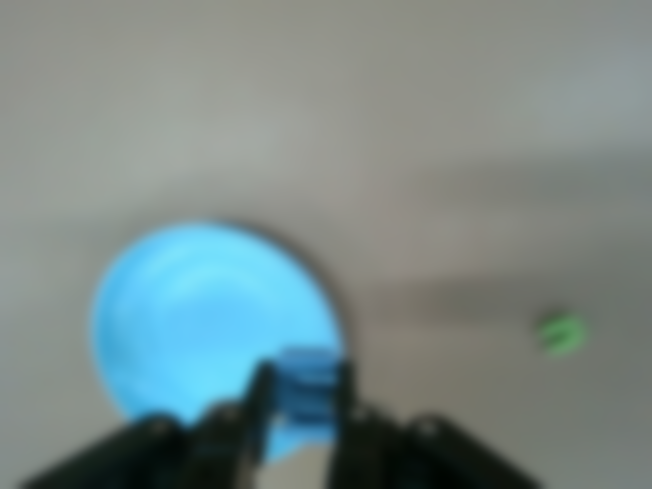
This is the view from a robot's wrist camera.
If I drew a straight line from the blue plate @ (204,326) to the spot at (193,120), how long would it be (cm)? about 16.0 cm
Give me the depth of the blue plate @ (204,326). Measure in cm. about 32.0 cm
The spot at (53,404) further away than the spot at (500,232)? yes
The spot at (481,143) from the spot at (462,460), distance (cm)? about 22.1 cm
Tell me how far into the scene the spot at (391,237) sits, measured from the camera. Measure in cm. about 28.7 cm
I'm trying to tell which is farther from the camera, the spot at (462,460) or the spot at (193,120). the spot at (193,120)
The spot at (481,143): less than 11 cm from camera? no
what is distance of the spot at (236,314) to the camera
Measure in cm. about 31.4 cm
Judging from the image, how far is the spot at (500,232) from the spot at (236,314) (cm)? about 20.8 cm
